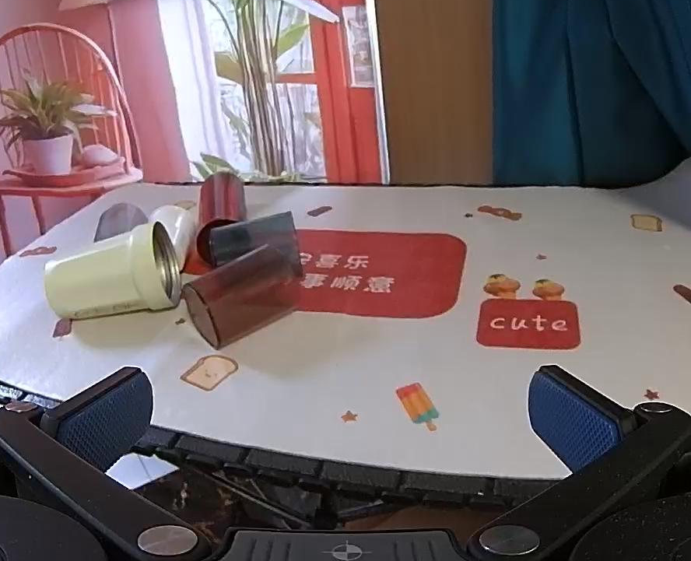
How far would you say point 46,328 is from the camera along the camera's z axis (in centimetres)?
57.6

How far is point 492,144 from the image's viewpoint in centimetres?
78.7

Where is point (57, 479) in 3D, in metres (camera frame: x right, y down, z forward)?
(-0.039, 0.028, 0.069)

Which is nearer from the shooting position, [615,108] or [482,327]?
[482,327]

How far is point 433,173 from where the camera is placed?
0.97m

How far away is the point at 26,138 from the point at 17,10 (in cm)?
28.6

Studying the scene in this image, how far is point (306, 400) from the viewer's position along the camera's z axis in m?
0.46

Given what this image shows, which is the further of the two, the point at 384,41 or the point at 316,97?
the point at 316,97

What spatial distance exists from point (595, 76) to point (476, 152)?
0.832 ft

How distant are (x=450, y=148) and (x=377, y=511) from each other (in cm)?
66.4

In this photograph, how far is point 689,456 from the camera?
0.253 ft

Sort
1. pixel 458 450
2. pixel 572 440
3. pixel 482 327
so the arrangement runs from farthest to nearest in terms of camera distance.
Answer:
pixel 482 327
pixel 458 450
pixel 572 440

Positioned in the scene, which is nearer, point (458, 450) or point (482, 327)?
point (458, 450)

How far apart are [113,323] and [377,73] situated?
2.125 ft

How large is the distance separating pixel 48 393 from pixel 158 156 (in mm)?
729

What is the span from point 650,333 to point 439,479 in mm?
244

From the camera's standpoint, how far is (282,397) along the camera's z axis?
466mm

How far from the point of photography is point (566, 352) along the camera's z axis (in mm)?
469

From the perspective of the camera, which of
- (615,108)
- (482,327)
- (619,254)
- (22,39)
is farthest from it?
(22,39)

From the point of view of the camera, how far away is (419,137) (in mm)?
962

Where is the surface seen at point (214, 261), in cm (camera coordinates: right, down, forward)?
(-13.6, -1.9, 59.6)

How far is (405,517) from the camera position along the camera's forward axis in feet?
1.20

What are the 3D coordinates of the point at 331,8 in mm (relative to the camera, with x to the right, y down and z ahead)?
(-24, -467, 927)
